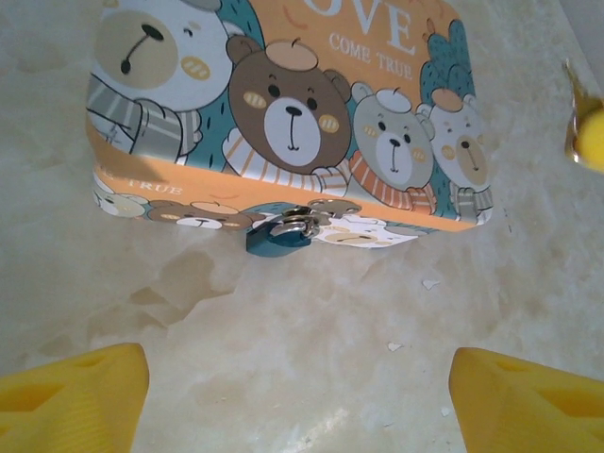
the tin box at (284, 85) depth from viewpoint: 0.134 metres
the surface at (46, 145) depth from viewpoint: 0.158 metres
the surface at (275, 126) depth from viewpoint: 0.128 metres
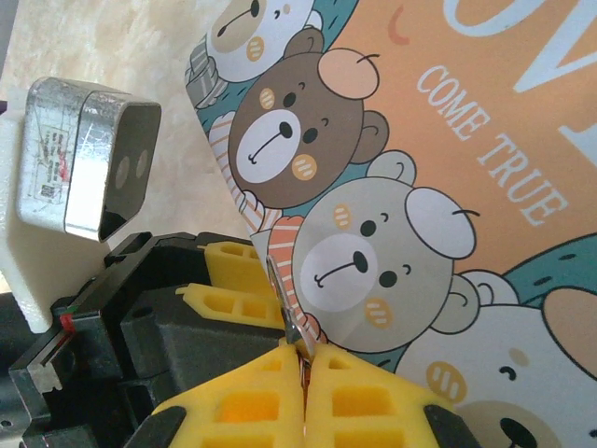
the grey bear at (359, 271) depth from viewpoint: 0.096 metres
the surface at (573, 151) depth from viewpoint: 0.071 metres
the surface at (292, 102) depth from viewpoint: 0.116 metres
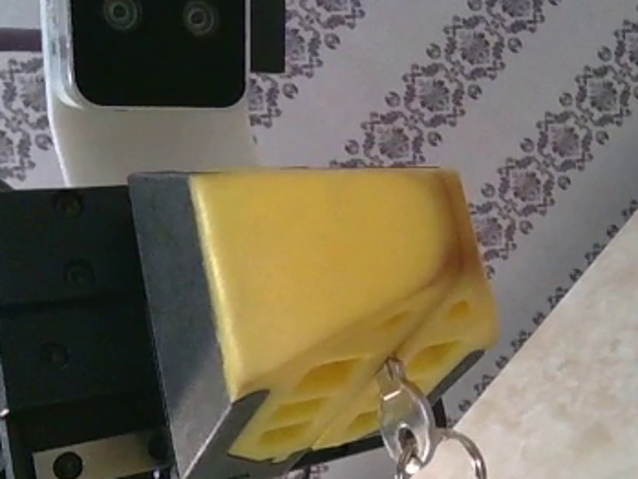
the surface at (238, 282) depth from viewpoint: 0.103 metres
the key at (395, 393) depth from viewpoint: 0.120 metres
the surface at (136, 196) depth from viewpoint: 0.133 metres
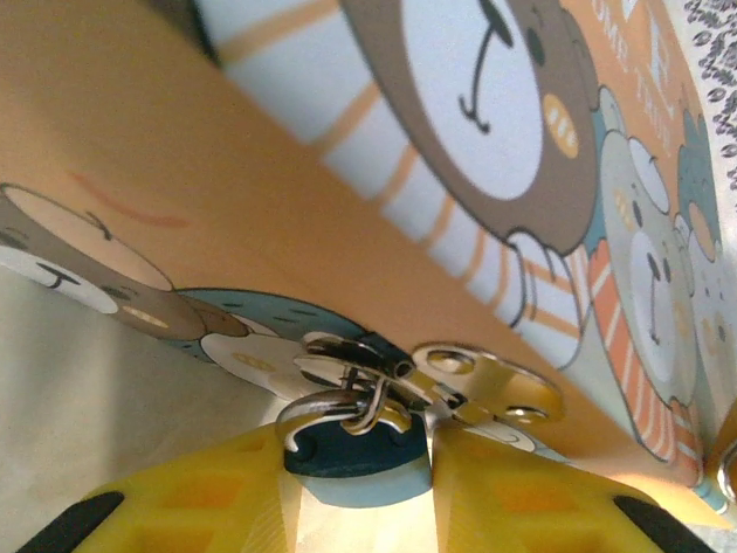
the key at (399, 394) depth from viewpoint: 0.080 metres
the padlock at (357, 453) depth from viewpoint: 0.080 metres
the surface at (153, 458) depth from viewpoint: 0.084 metres
